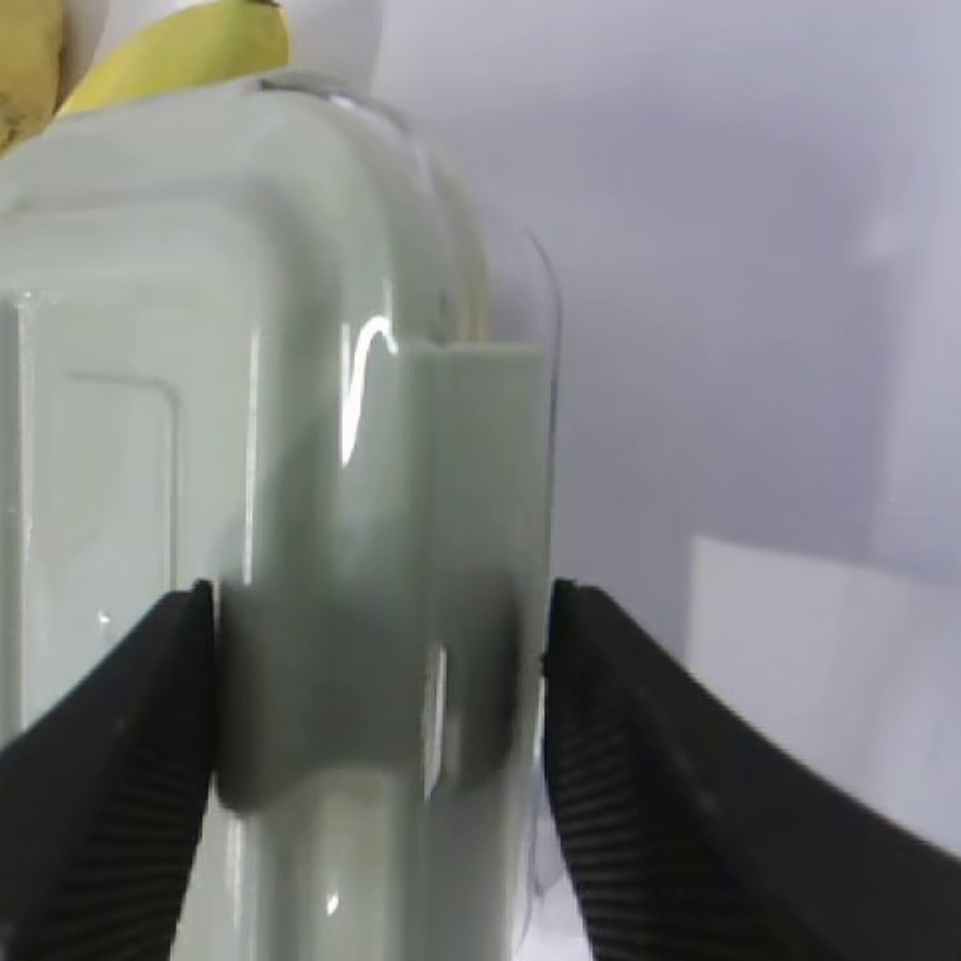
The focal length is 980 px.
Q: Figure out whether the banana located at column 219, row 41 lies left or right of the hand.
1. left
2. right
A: 1.
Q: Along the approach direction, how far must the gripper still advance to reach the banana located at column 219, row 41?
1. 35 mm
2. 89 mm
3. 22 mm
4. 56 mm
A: 2.
